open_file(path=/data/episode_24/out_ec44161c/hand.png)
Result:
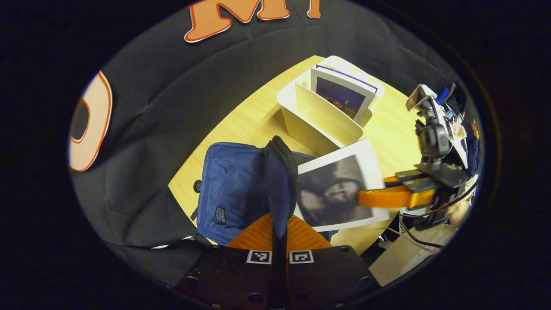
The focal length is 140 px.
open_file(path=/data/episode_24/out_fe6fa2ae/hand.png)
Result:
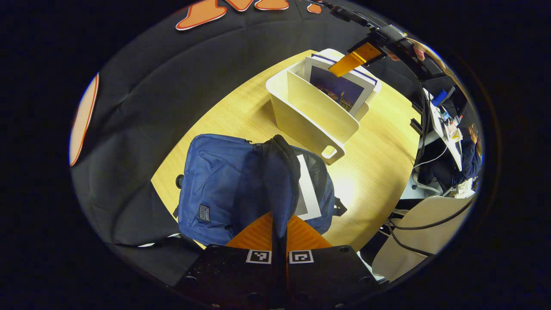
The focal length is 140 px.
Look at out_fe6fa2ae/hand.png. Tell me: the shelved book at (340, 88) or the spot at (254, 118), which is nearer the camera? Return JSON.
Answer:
{"answer": "shelved book at (340, 88)"}
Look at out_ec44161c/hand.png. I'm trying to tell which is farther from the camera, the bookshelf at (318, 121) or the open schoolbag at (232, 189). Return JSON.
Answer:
{"answer": "bookshelf"}
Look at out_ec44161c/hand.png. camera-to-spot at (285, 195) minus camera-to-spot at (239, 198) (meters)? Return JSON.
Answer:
{"answer_m": -0.226}
